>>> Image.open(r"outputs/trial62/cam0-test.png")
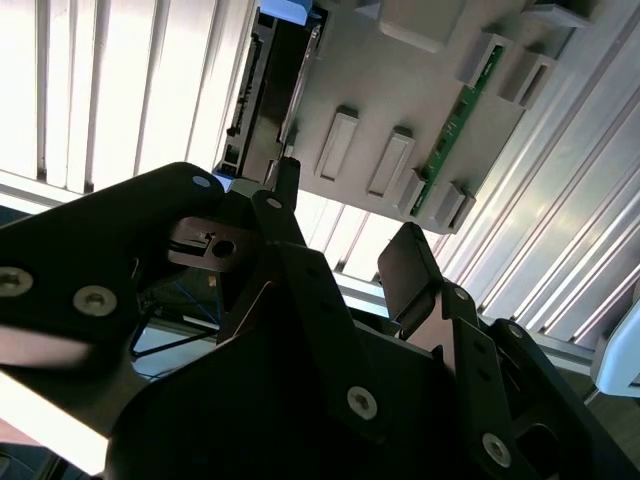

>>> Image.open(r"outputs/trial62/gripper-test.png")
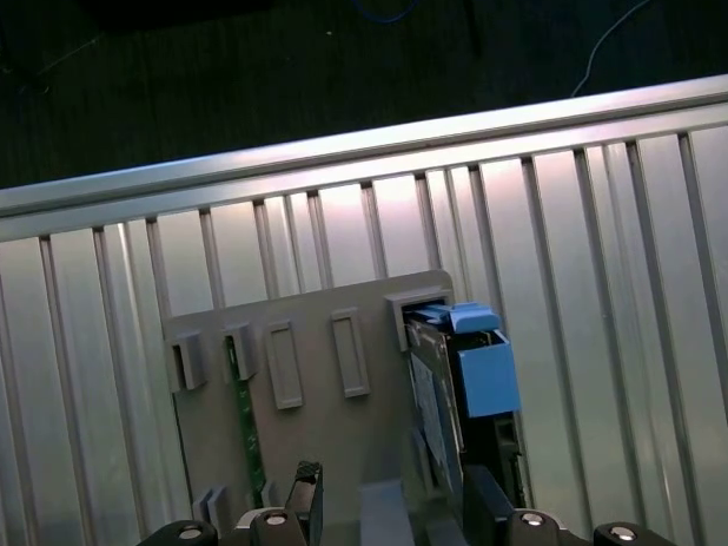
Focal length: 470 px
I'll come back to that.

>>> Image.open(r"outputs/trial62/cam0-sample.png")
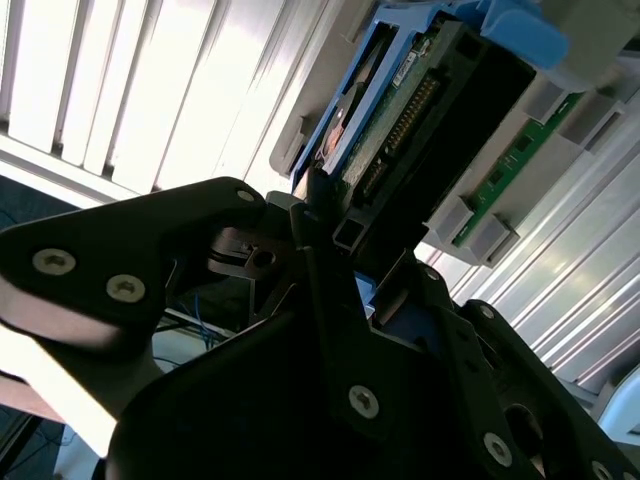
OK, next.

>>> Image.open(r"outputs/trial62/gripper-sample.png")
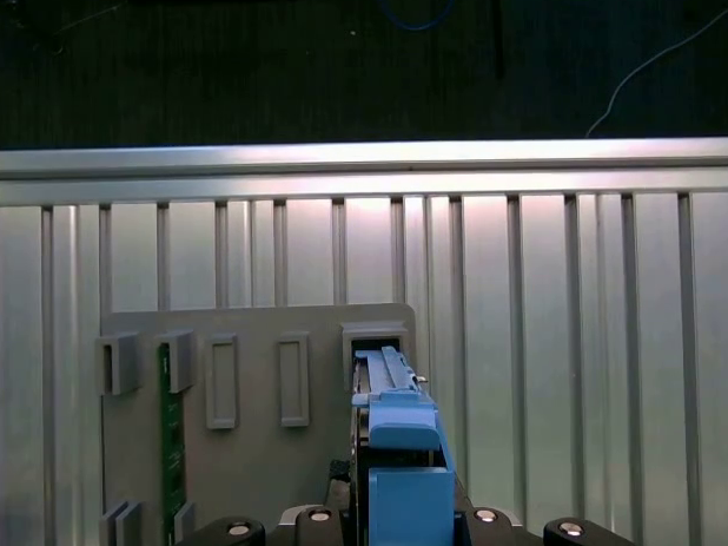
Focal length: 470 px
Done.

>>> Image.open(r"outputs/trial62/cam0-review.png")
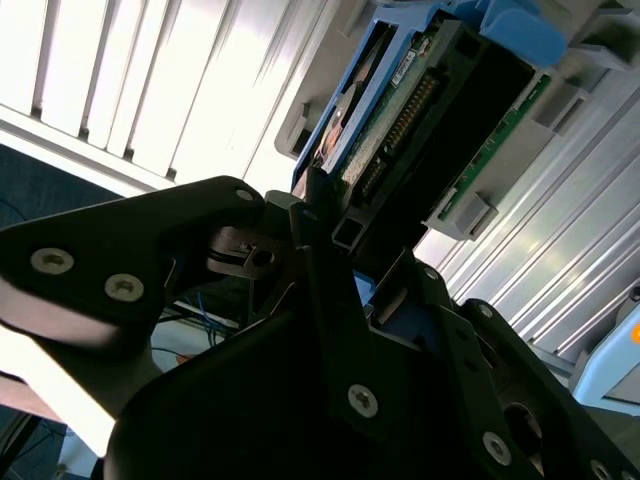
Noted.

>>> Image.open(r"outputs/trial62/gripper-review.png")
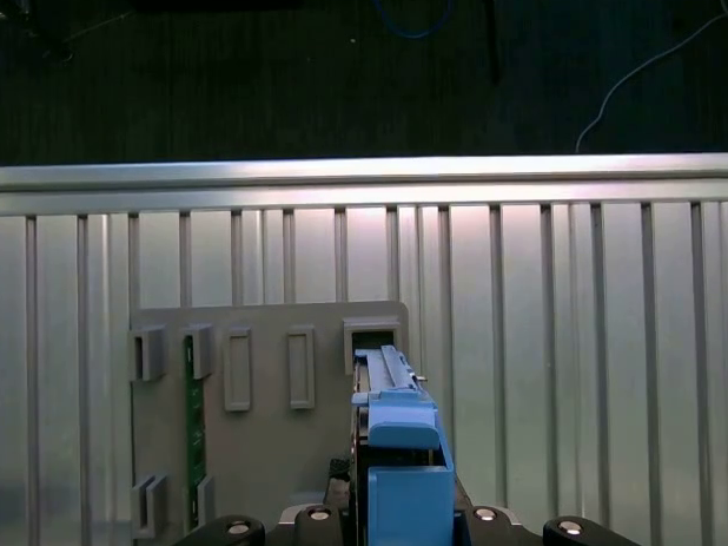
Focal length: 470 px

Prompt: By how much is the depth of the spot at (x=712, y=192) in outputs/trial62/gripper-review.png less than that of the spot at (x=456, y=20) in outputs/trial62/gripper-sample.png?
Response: 78.5 cm

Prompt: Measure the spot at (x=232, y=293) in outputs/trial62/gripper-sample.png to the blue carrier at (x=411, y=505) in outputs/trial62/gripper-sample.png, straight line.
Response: about 22.9 cm

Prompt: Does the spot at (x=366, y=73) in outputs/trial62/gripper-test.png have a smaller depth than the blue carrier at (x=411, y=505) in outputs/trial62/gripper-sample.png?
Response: no

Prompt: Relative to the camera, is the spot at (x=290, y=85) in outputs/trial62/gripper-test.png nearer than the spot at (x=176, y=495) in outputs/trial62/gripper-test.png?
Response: no

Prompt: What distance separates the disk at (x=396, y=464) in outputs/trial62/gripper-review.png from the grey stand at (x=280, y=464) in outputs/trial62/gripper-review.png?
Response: about 25.6 cm

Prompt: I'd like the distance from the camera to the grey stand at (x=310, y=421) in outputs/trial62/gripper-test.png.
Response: about 32.3 cm

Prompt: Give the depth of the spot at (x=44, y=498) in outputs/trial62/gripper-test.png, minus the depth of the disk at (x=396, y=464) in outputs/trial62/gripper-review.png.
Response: 21.3 cm

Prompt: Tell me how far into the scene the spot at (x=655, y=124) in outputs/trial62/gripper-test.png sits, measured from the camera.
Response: about 34.2 cm

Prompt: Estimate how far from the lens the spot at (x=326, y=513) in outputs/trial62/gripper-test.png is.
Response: about 32.3 cm

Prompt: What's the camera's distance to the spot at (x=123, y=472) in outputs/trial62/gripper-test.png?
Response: about 32.8 cm

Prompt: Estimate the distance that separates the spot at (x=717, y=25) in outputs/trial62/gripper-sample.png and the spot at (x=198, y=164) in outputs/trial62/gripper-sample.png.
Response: about 141.7 cm

